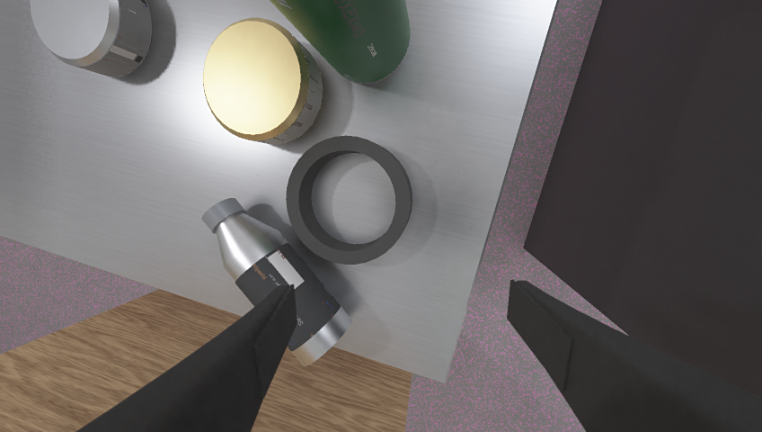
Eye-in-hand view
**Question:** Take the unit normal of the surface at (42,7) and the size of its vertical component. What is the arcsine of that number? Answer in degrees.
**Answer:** 90

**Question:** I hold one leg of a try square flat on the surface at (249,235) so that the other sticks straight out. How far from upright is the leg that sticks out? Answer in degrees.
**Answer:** 52

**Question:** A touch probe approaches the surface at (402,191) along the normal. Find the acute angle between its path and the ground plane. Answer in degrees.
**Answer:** 90

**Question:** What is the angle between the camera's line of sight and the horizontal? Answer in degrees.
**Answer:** 77

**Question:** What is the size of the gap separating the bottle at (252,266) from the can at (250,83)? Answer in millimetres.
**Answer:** 48

